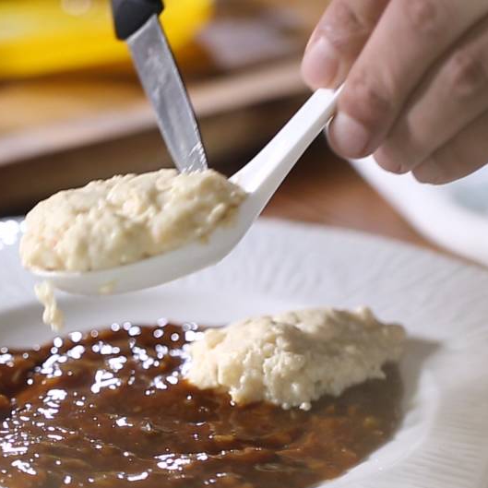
The glossy brown sauce at (141, 427) lies at roughly 542 millimetres from the camera.
A string stretched from the white ceramic spoon at (221, 236) to the glossy brown sauce at (141, 427) would measure 60 millimetres.
Judging by eye, the knife blade is 586 millimetres from the camera.
